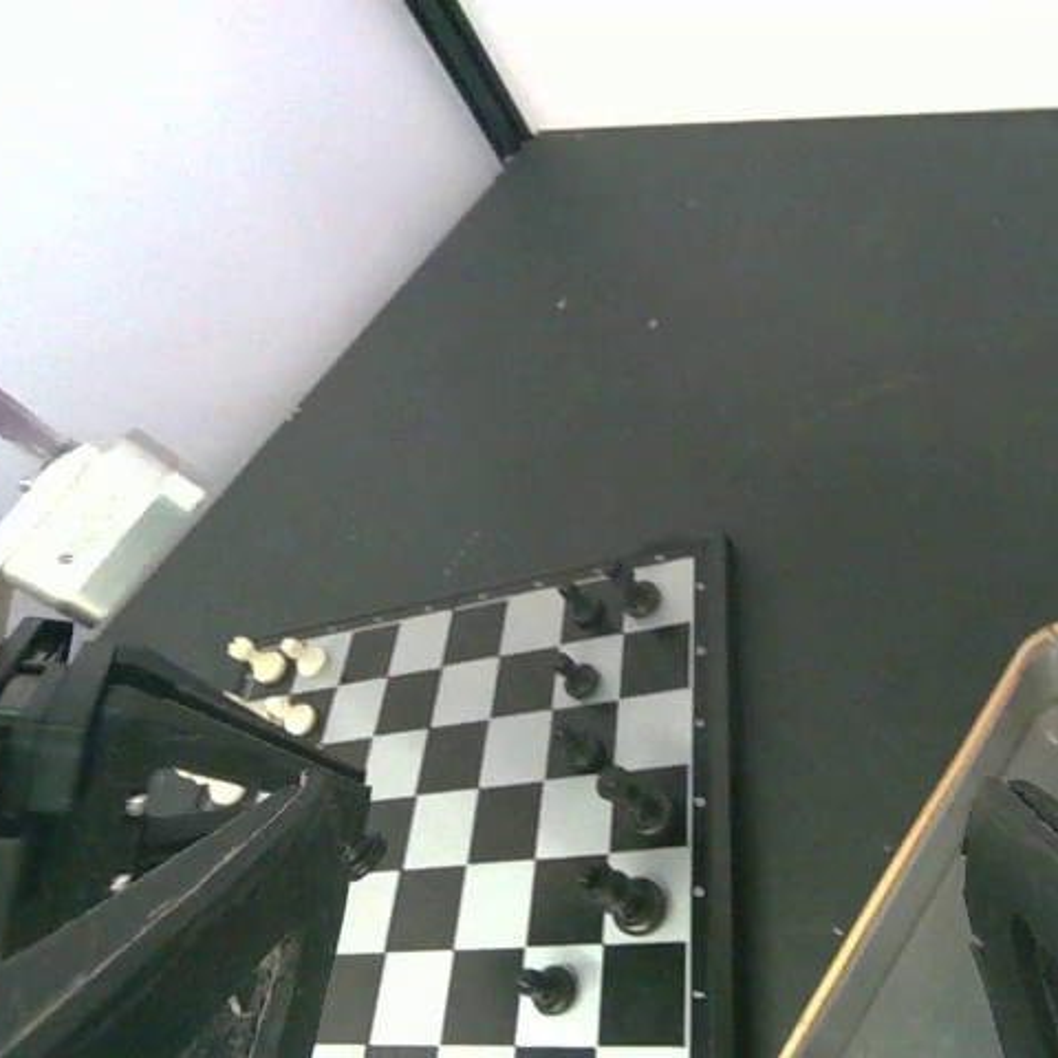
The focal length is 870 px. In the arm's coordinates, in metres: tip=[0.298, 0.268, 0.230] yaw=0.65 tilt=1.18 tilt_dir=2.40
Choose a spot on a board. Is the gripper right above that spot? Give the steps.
Board: pixel (461, 816)
Spot straight below the gripper: below the picture
Error right in the picture ≈ -0.171 m
Error up in the picture ≈ 0.100 m
Picture right, in the arm's axes = (cos(yaw), sin(yaw)) = (cos(0.65), sin(0.65)) = (0.796, 0.605)
Picture up, in the arm's axes = (-sin(yaw), cos(yaw)) = (-0.605, 0.796)
Move = error right * picture right + error up * picture up = -0.171 * (0.796, 0.605) + 0.100 * (-0.605, 0.796) = (-0.197, -0.024) m
Target = tip + move = (0.298, 0.268) + (-0.197, -0.024) = (0.101, 0.244) m
Length of the move = sqrt((-0.197)^2 + (-0.024)^2) = 0.198 m
Lined up (within 0.02 m)? 0.198 >= 0.02, so no
